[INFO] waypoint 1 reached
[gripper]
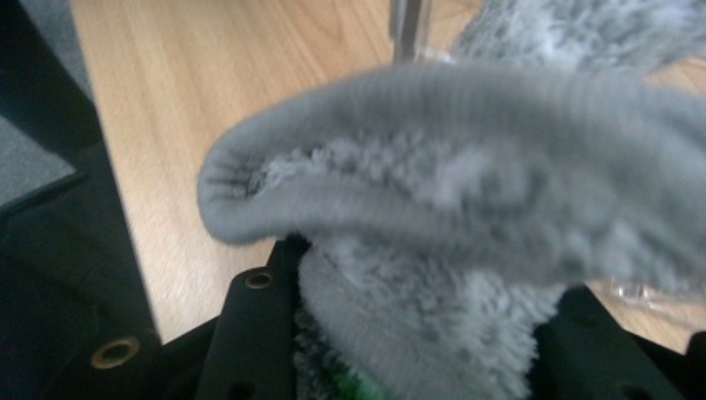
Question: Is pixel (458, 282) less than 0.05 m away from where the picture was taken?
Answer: no

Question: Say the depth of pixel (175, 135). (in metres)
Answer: 0.137 m

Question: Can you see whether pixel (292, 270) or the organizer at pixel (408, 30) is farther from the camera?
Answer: the organizer at pixel (408, 30)

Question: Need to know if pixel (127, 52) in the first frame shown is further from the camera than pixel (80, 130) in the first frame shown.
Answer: no

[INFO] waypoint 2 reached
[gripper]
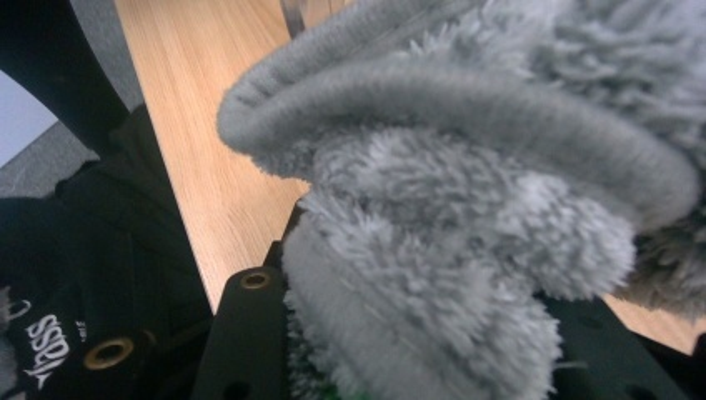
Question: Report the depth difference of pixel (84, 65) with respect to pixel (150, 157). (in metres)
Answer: 0.056 m

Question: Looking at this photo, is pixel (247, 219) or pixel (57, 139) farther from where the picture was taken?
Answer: pixel (57, 139)

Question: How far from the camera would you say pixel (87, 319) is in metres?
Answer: 0.225 m

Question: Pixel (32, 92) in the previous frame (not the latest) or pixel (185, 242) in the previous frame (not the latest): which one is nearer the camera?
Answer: pixel (185, 242) in the previous frame (not the latest)

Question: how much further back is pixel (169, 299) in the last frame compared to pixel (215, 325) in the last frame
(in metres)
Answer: 0.194 m

